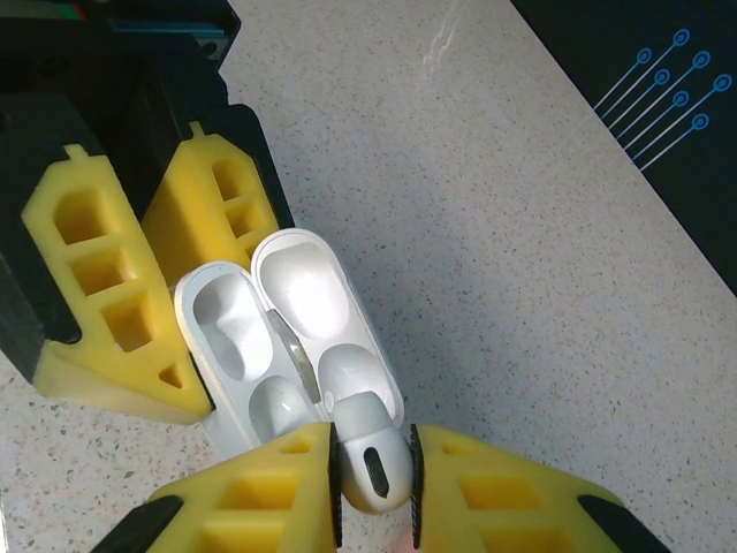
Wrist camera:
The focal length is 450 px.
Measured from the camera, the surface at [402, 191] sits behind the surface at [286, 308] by 336 millimeters.
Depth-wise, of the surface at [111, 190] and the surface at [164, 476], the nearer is the surface at [111, 190].
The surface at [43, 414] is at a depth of 275 millimeters.
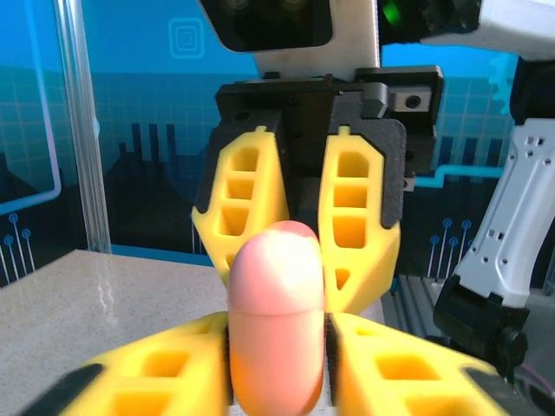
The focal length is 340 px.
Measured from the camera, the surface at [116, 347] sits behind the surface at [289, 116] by 344 millimeters.
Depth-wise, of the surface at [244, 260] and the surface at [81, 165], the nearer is the surface at [244, 260].
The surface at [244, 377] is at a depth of 70 millimeters.
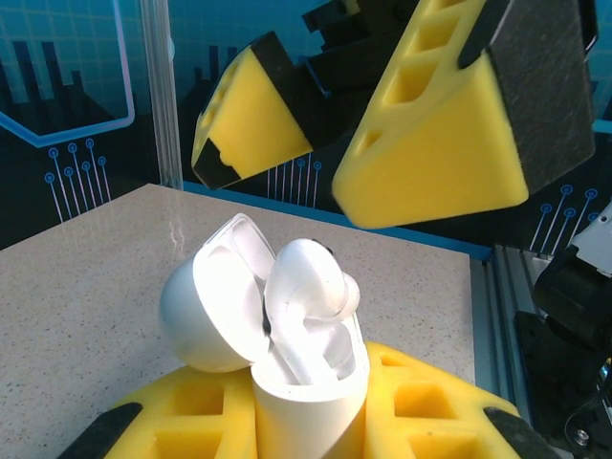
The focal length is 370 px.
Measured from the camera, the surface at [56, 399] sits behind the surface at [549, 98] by 281 millimeters.
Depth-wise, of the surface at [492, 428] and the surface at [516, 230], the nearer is the surface at [492, 428].
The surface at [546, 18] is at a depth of 72 millimeters.
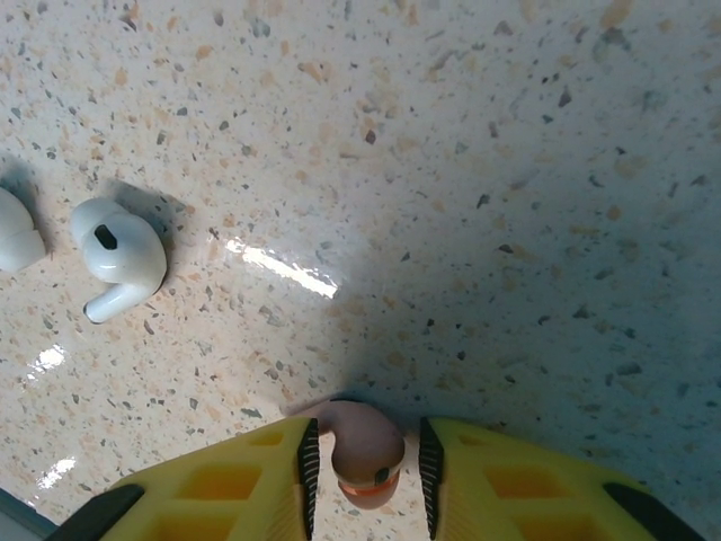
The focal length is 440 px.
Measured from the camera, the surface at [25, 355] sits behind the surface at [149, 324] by 25 millimeters.
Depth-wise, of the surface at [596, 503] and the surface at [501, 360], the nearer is the surface at [596, 503].
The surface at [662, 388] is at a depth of 72 millimeters.
